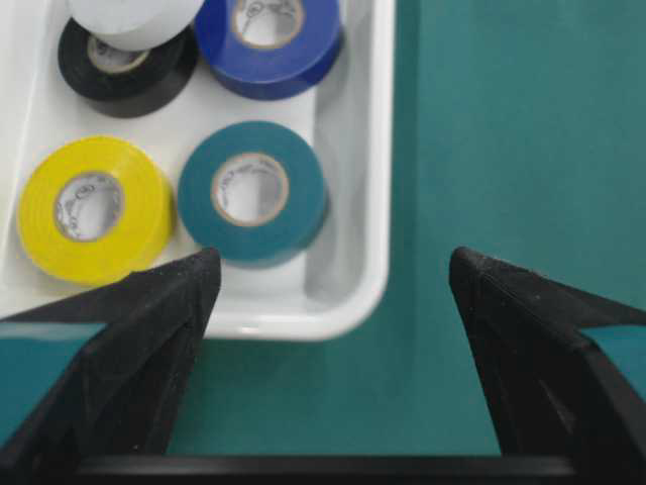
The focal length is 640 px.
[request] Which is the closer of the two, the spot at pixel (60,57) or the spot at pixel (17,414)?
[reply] the spot at pixel (17,414)
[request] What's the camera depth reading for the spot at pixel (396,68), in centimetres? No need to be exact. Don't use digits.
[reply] thirty-five centimetres
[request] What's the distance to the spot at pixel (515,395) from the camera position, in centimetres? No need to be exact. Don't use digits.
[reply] thirteen centimetres
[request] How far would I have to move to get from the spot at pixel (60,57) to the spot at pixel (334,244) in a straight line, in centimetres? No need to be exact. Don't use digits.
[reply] eighteen centimetres
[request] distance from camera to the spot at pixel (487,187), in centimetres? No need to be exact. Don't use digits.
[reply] thirty-two centimetres
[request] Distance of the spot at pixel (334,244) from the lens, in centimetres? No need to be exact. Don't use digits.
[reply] thirty-two centimetres
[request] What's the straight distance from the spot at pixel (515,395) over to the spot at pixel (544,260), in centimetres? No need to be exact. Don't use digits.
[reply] nineteen centimetres
